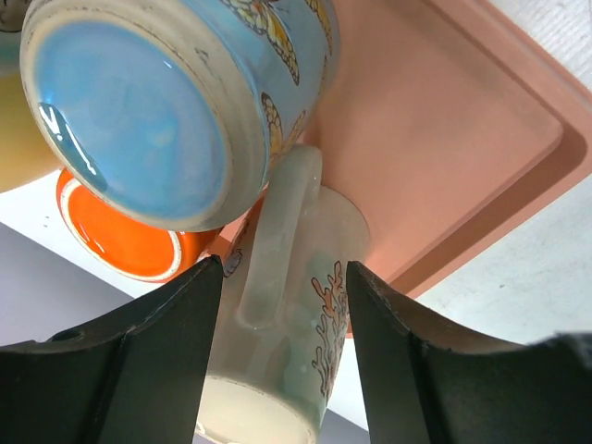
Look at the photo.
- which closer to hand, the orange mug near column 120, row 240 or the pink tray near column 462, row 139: The orange mug.
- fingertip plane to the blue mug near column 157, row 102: 6 millimeters.
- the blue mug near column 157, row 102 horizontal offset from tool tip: Left 32 millimeters.
